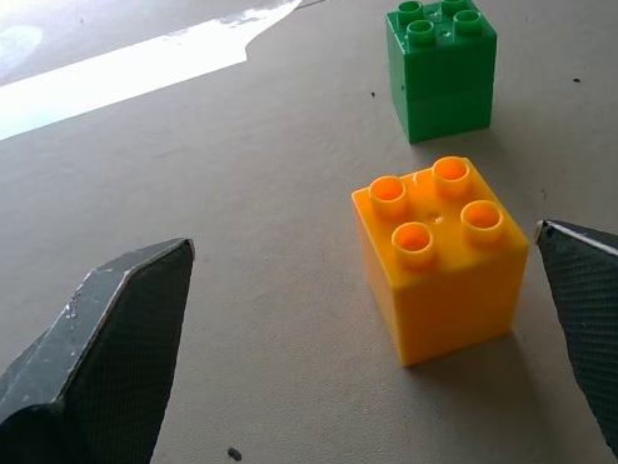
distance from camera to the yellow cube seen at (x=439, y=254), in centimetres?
Approx. 11.0 cm

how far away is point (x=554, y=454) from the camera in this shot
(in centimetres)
Approx. 10.9 cm

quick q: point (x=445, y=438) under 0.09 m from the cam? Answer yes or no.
No

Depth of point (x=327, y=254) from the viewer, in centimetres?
Approx. 15.8 cm

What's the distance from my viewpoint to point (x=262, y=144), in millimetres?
Approx. 204 mm

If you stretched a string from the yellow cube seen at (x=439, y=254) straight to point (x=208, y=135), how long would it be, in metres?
Approx. 0.137 m

